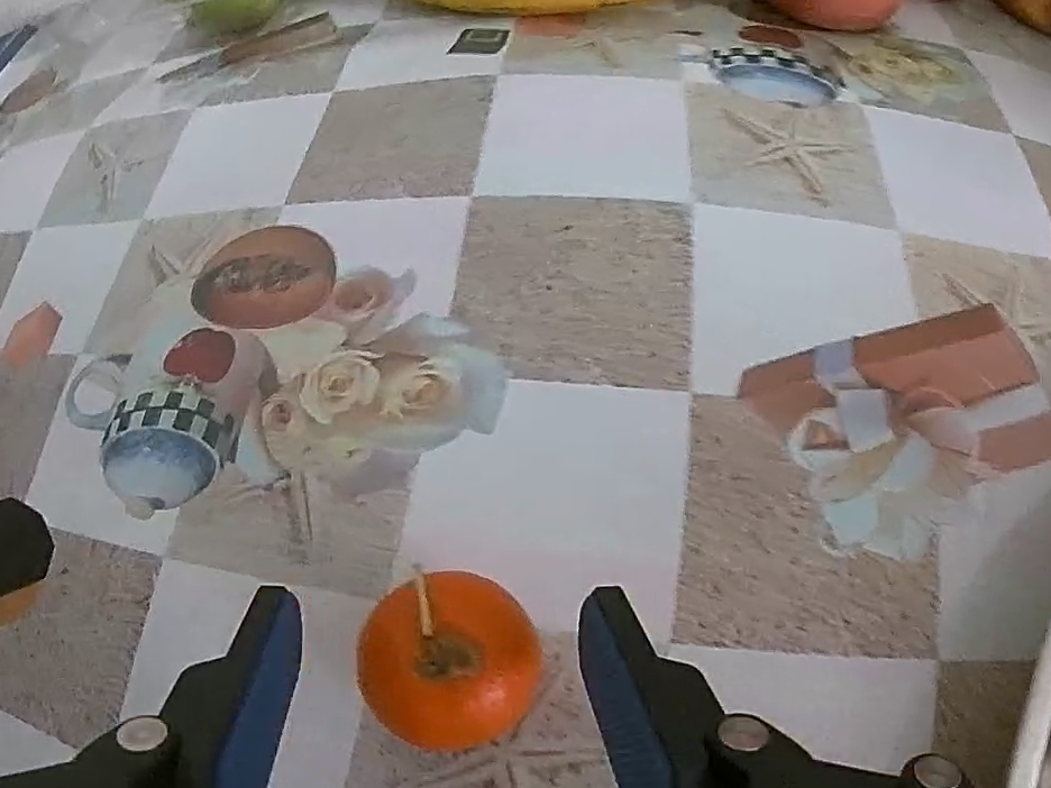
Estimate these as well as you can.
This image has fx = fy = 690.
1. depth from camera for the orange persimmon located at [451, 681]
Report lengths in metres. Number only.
0.118
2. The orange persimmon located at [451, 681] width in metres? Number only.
0.035
